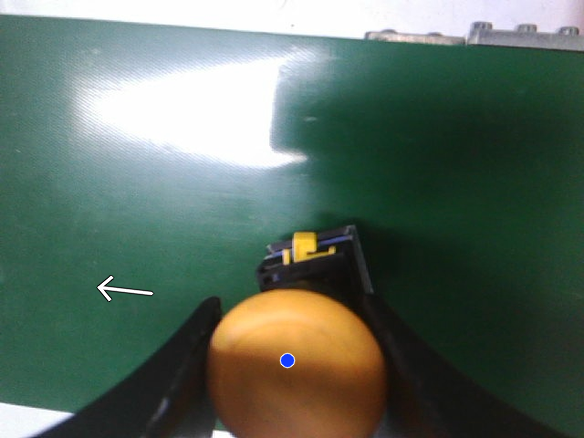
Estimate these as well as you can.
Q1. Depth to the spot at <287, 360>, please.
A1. 8.4 cm

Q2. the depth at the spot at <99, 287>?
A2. 16.9 cm

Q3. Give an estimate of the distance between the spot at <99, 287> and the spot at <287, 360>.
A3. 11.0 cm

